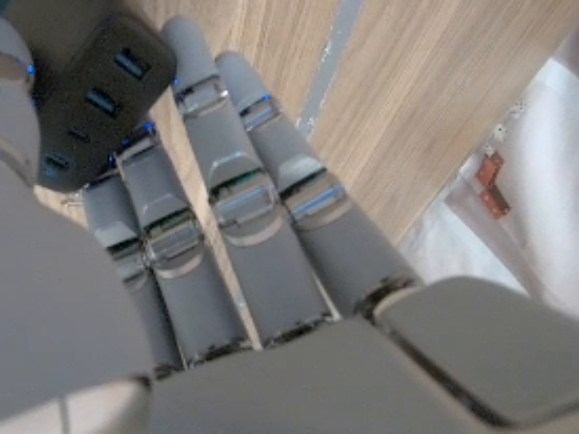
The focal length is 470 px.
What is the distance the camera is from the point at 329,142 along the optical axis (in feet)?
1.36

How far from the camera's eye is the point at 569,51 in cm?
50.8

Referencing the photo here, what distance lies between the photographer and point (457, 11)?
0.38 metres

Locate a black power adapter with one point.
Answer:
(85,36)

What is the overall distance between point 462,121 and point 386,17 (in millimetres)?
212

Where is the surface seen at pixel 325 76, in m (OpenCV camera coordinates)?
(0.019, -0.087, 0.343)

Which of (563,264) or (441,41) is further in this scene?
(563,264)

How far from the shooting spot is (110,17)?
104 mm

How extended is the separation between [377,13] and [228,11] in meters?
0.11

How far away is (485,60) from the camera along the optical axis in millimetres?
453

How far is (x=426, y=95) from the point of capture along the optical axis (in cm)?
44.2

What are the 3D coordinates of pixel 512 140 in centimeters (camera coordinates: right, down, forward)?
(21.6, -7.1, 57.1)

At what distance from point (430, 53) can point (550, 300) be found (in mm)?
325

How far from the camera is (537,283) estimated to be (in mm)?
602

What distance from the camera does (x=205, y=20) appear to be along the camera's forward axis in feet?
0.81

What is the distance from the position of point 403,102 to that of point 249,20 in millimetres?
196

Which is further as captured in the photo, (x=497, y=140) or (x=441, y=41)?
(x=497, y=140)
